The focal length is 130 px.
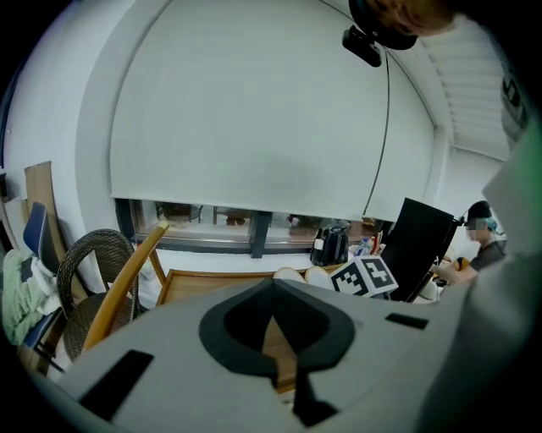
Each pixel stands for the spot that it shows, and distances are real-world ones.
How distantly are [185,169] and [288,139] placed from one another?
1.694ft

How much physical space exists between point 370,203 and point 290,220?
2.429 feet

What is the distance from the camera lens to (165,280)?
0.848 feet

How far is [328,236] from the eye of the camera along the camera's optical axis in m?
0.835

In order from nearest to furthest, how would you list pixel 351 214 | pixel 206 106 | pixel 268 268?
pixel 206 106, pixel 268 268, pixel 351 214

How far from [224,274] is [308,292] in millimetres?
327

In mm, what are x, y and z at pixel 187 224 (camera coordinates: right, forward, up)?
(-728, 1009, -75)

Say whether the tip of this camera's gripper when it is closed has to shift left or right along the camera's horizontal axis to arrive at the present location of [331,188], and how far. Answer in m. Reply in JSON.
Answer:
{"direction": "right", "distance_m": 0.380}

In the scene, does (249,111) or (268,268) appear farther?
(268,268)

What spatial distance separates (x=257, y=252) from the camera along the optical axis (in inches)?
33.14

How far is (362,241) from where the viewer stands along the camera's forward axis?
3.498 ft

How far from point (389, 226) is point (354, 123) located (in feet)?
4.558

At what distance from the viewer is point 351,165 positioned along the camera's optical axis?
2.432ft

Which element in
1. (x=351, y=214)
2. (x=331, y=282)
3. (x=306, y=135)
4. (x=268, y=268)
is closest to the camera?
(x=331, y=282)

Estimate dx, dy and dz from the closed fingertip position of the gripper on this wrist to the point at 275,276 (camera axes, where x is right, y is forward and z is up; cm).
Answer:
(0.7, 25.6, -12.9)

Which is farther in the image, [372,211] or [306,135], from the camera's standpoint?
[372,211]

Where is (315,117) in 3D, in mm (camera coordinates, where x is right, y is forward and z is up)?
(242, 572, 532)

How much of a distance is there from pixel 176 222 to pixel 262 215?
2.748ft

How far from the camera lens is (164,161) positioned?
18.50 inches

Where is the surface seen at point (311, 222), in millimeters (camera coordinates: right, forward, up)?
(396, 1214, -66)

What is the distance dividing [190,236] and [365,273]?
1.026 m

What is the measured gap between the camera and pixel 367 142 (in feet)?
2.332

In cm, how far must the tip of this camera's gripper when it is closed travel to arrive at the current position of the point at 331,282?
14.1

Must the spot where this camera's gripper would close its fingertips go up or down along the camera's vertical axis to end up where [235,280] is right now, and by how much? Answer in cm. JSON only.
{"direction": "down", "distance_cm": 13.3}

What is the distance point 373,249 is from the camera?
1122mm

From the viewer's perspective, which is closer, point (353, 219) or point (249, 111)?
point (249, 111)

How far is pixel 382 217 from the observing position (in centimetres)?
107.5
